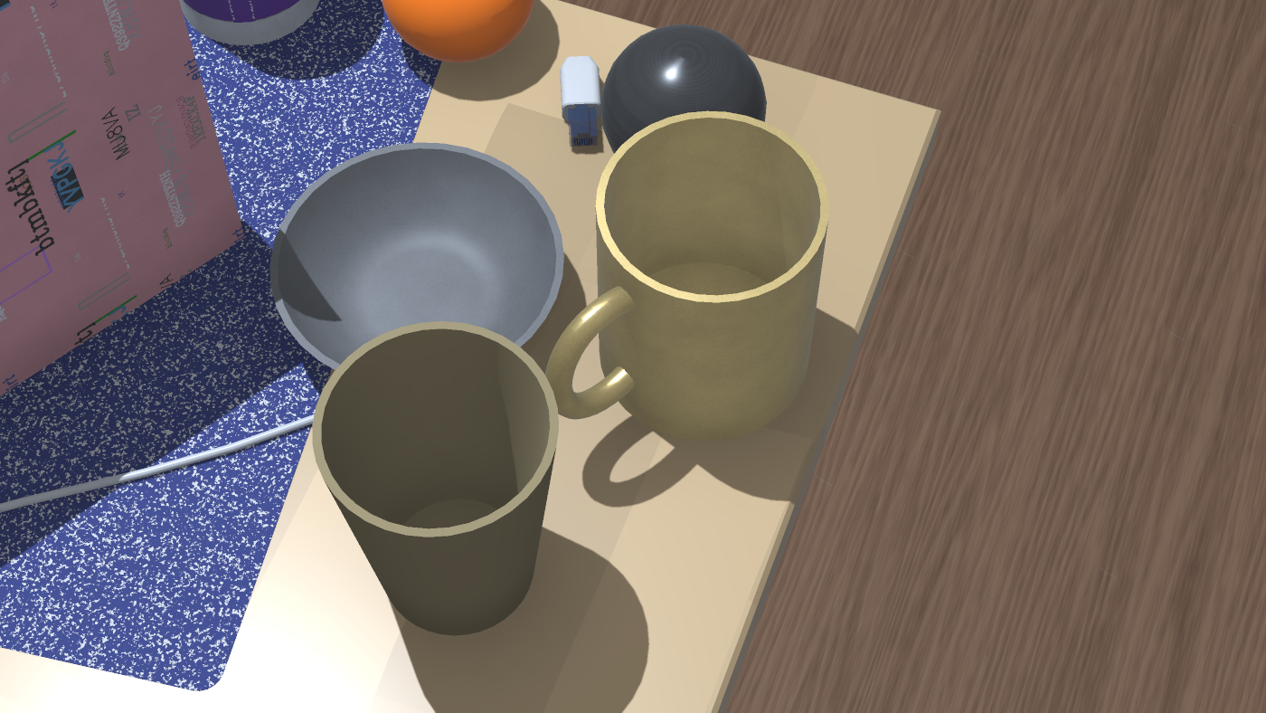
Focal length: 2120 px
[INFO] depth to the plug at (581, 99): 35 in.
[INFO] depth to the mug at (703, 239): 33 in.
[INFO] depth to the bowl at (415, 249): 34 in.
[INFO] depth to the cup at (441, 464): 30 in.
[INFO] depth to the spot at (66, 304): 32 in.
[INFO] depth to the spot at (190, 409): 32 in.
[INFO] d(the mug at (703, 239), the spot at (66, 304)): 10 in.
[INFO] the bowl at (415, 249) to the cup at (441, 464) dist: 4 in.
